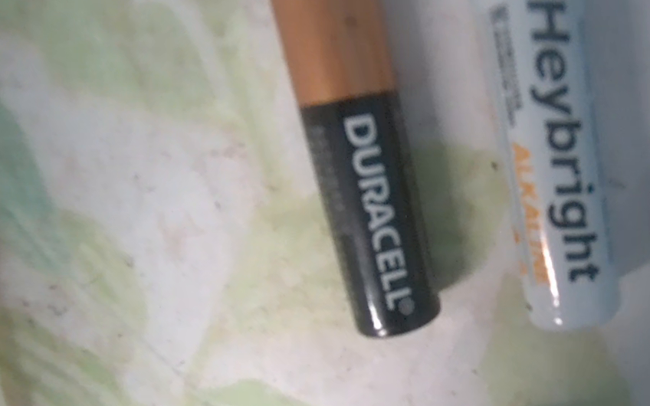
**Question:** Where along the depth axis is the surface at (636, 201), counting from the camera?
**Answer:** about 6.8 cm

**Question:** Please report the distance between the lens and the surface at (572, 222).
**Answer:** about 6.1 cm

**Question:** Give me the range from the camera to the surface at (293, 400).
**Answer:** about 10.4 cm

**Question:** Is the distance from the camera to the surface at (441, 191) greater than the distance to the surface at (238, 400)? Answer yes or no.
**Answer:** no

